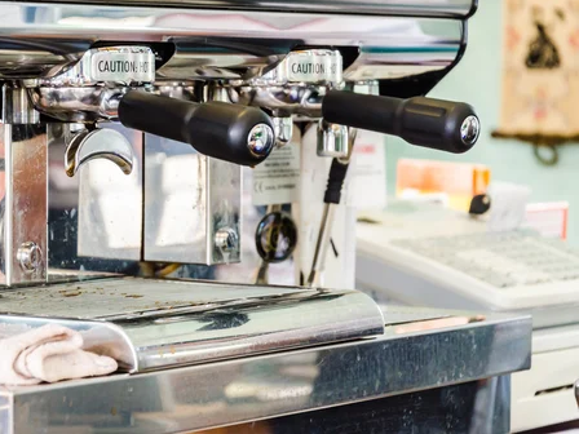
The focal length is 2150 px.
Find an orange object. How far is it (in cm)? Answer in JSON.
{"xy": [442, 180], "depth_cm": 310.2}
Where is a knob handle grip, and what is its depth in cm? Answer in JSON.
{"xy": [407, 119], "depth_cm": 175.6}
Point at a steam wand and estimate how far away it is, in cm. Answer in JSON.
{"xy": [330, 208], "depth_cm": 211.7}
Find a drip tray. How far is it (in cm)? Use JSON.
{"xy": [159, 319], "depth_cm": 164.8}
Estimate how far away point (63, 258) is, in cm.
189.1
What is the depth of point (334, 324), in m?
1.748
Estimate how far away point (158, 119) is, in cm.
165.6
